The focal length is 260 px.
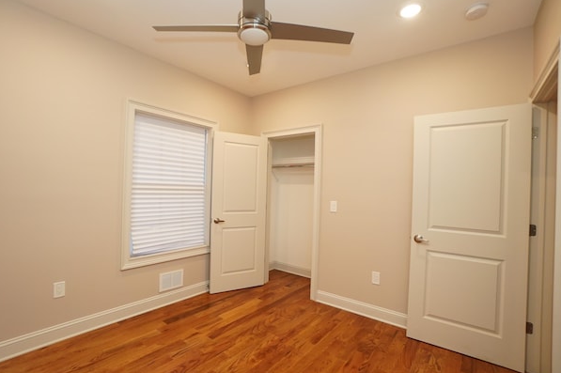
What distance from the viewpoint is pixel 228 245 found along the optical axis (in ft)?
11.1

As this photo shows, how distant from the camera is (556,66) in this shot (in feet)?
5.18

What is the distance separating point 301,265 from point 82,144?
3238 millimetres

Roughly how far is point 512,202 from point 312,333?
1999 millimetres

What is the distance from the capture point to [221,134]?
3345mm

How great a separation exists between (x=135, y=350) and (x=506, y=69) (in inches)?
152

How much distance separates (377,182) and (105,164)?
275cm

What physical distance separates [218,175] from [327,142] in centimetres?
143

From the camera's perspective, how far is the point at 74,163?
227 cm

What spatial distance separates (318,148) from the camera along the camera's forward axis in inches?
127

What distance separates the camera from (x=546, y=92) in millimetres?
1913

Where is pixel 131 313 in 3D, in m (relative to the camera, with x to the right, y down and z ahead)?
(-1.54, 1.31, 2.62)

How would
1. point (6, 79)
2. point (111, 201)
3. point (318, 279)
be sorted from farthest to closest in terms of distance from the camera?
point (318, 279)
point (111, 201)
point (6, 79)

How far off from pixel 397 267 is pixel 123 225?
2.80m

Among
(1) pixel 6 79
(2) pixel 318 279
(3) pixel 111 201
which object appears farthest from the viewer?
(2) pixel 318 279

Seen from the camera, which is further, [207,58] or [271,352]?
[207,58]

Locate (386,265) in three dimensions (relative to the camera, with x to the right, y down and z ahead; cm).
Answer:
(111, 83, 273)

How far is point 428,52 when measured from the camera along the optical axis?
2.59m

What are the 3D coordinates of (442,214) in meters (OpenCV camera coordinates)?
(1.42, 0.25, 2.32)

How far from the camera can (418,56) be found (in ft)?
8.67

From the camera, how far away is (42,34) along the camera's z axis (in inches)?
83.0

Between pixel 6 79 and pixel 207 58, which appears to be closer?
pixel 6 79
